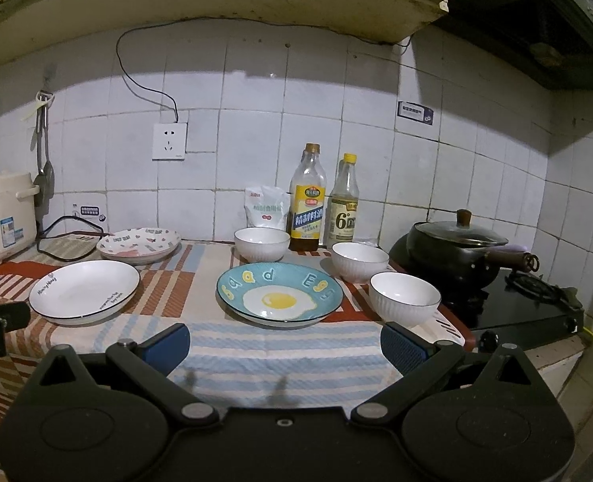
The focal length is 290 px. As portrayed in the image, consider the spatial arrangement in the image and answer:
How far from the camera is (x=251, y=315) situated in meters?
0.386

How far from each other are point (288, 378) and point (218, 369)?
9.2cm

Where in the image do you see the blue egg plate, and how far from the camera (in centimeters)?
[279, 295], 48.5 centimeters

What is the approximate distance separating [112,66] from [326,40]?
0.560 m

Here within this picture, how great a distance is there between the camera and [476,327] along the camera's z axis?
531mm

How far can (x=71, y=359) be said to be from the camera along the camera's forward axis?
6.4 cm

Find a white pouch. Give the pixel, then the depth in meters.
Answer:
(266, 209), 0.726 meters

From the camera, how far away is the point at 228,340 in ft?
1.193

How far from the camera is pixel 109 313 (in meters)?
0.345

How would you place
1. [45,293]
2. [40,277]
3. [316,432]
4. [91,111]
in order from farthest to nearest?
[91,111]
[40,277]
[45,293]
[316,432]

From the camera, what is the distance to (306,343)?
14.81 inches

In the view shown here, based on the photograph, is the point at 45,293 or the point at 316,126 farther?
the point at 316,126

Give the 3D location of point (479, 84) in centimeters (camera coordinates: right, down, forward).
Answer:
(59.5, -51.6, 72.5)

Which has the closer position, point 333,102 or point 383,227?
point 333,102

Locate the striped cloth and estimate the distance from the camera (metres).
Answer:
(249, 357), 0.343 metres

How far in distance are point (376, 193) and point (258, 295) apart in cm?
47.0

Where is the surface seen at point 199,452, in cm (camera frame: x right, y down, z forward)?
(-1.8, 3.9, 4.2)

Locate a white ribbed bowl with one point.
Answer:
[404,297]

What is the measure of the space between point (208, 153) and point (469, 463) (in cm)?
74.3

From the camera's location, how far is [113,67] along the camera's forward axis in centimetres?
56.4

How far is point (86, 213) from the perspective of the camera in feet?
2.193
